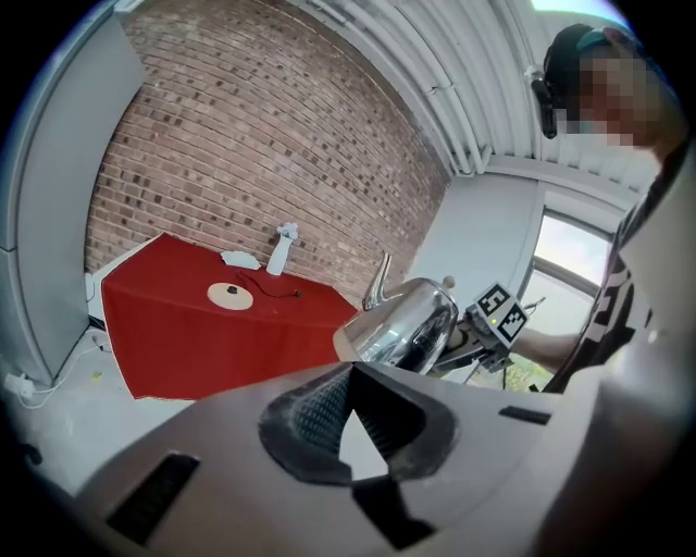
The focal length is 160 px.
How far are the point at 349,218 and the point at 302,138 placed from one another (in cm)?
63.4

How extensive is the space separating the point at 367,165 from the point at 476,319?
4.179 ft

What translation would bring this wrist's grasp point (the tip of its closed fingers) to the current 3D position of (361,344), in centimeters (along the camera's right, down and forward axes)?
(0.9, 3.5, 10.1)

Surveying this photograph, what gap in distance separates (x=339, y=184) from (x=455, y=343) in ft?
3.77

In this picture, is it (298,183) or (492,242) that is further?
(492,242)

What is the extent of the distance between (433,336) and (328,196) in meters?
1.10

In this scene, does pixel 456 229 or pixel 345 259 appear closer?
pixel 345 259

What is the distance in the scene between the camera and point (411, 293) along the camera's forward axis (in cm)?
23.5

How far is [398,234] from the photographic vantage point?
1.58m

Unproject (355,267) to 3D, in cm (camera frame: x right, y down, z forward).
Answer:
(5.6, -10.0, 143.5)

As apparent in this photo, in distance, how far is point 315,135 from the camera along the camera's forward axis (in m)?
0.83

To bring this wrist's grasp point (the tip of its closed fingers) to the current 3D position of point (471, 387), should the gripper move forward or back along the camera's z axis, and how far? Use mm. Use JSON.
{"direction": "back", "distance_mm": 53}

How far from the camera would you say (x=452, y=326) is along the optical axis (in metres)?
0.23

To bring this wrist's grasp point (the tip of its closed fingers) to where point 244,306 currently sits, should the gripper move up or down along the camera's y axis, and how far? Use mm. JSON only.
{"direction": "down", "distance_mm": 39}

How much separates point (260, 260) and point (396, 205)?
1.24 m

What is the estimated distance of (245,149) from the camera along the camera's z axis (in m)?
0.67

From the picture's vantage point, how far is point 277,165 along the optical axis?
0.81m

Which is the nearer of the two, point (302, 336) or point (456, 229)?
point (302, 336)

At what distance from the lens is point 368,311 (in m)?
0.25

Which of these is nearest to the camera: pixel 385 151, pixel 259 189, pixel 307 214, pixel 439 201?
pixel 259 189

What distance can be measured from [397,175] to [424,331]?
1507 millimetres

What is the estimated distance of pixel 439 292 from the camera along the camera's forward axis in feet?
0.75

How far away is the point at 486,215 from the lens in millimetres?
1390

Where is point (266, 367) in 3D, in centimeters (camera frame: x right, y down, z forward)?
(-31.1, 33.8, 54.4)

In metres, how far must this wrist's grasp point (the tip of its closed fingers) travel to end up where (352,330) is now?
0.13

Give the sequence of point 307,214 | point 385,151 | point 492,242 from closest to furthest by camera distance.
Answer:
point 307,214
point 385,151
point 492,242

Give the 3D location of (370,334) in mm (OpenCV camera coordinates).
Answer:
(29, 76, 214)
